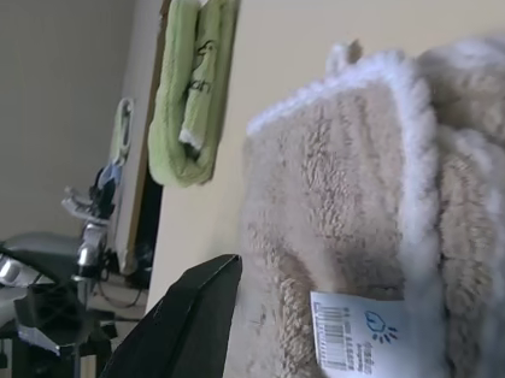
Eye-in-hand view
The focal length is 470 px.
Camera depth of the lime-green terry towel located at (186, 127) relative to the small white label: farther.
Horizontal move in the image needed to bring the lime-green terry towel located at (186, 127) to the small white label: right.
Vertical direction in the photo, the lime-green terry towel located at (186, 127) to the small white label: down.
